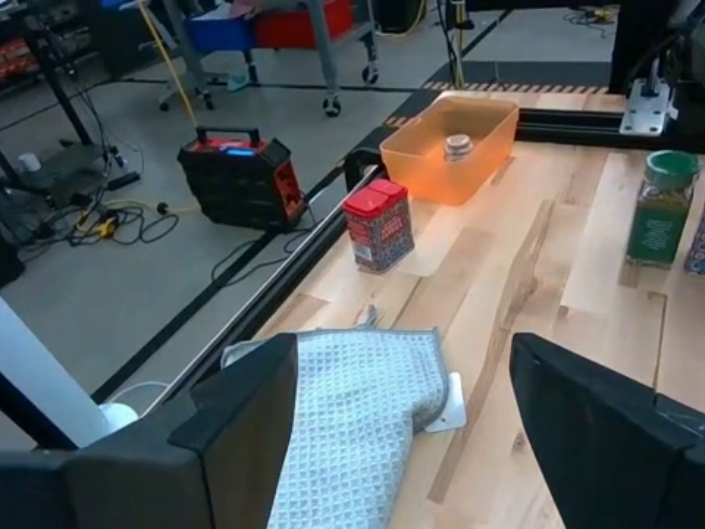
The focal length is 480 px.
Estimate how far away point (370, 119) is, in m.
3.18
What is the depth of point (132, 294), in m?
2.14
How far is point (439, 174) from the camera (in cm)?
60.2
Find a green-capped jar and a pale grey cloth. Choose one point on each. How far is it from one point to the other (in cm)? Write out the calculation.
Green-capped jar: at (673, 168), depth ≈ 41.7 cm
Pale grey cloth: at (373, 390), depth ≈ 38.8 cm
Difference across the image ≈ 32.5 cm
Depth difference = 41.7 - 38.8 = 2.9 cm
Distance = √(difference across the image² + depth difference²) = √(32.5² + 2.9²) = 32.6 cm
